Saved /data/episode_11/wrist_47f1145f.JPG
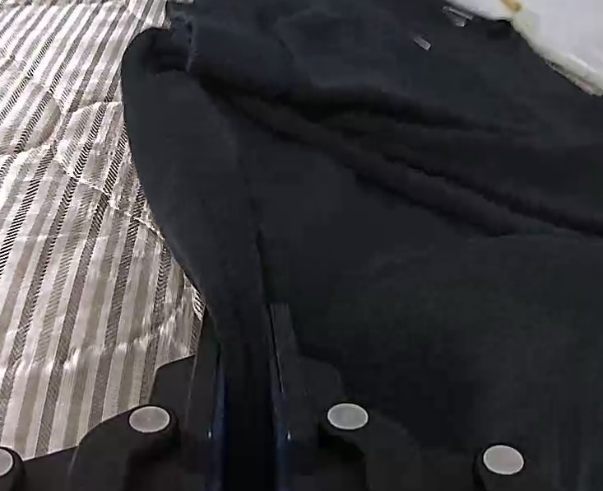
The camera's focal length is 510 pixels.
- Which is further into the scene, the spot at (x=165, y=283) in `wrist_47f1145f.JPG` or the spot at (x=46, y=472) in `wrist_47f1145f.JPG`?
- the spot at (x=165, y=283) in `wrist_47f1145f.JPG`
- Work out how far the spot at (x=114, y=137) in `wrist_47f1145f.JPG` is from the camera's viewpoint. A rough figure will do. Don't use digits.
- twenty-three centimetres
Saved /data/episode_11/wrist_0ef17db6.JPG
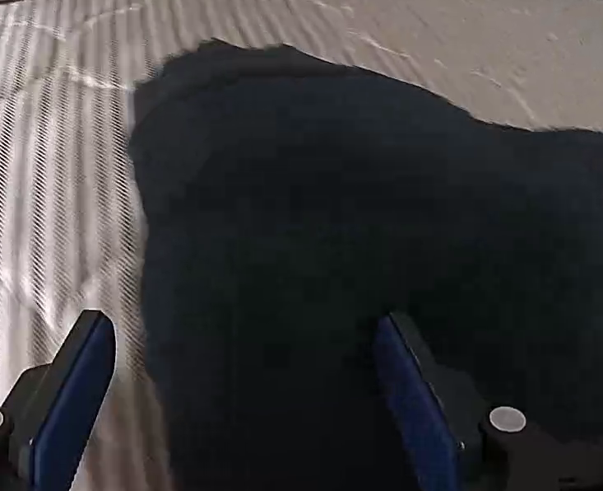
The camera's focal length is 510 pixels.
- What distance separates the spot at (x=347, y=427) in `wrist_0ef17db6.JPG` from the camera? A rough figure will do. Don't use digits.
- twelve centimetres
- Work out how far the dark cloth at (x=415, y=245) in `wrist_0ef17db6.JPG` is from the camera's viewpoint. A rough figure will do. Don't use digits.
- fourteen centimetres
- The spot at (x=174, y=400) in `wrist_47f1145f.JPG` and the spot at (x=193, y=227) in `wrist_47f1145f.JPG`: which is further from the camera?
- the spot at (x=193, y=227) in `wrist_47f1145f.JPG`
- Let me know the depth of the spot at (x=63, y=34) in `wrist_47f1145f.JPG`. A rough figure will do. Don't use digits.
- twenty-six centimetres
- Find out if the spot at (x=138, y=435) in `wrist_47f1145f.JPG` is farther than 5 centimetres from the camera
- yep
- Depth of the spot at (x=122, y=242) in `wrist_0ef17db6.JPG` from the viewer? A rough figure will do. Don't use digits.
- sixteen centimetres
